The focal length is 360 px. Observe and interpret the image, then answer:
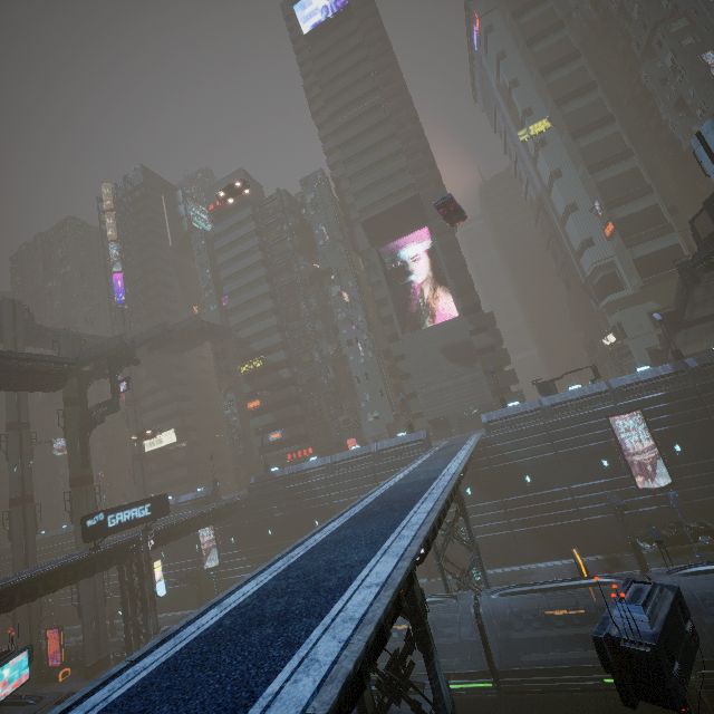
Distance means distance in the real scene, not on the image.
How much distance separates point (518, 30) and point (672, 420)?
62336 mm

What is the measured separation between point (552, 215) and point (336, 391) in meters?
47.3

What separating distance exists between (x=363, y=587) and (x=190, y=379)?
72.4 meters

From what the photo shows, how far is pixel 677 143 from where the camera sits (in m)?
52.9

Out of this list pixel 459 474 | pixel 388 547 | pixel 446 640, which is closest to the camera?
pixel 388 547

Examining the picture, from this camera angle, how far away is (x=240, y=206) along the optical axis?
64250 millimetres

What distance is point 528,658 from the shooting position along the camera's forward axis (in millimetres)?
17734

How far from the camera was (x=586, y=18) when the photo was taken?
217 feet

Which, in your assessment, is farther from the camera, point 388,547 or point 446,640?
point 446,640

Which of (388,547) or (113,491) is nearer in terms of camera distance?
(388,547)

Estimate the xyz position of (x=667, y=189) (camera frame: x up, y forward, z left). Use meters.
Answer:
(23.05, 49.00, -42.65)

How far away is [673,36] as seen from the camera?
47.4 metres

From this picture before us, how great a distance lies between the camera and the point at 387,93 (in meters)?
60.7

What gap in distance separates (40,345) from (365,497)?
202 feet

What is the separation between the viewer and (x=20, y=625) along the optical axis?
128 feet

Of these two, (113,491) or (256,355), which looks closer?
(256,355)

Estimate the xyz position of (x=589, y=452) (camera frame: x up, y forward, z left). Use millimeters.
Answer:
(-8617, 32250, -21013)

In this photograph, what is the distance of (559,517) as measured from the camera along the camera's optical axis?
107ft

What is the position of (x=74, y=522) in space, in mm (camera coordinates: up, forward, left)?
(-17460, 37625, 29806)

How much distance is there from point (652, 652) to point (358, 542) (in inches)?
264

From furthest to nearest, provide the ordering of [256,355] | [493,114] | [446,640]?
[493,114], [256,355], [446,640]

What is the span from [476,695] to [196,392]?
219ft

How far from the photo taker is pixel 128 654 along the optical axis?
31938 mm
